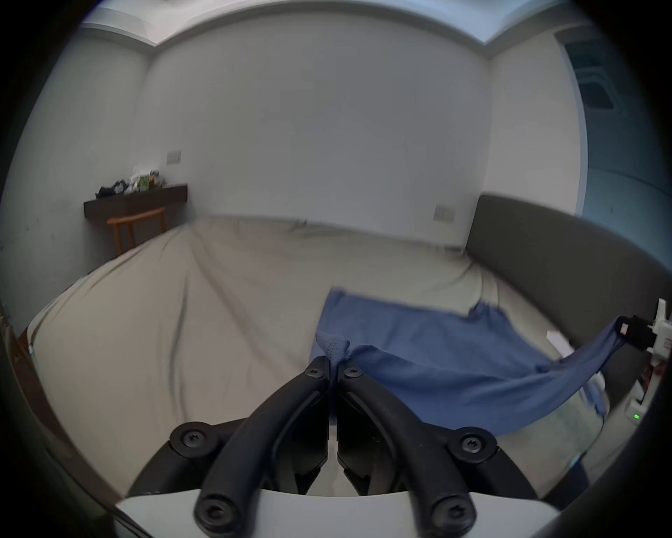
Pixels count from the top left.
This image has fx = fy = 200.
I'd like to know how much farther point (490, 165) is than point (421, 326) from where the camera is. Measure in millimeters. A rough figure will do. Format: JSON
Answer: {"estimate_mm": 586}
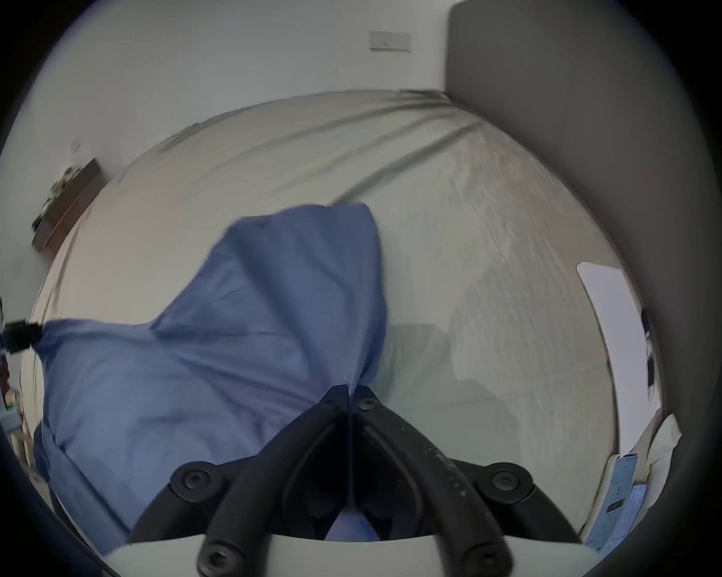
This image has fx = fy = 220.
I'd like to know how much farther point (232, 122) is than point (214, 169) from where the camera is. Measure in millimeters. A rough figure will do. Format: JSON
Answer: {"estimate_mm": 166}
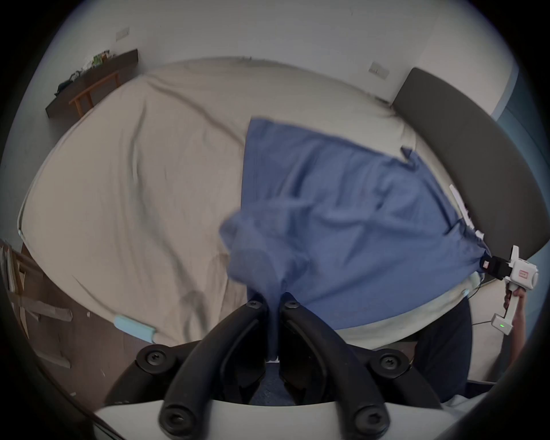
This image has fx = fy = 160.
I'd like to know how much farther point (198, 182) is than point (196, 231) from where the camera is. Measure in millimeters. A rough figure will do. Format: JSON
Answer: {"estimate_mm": 29}
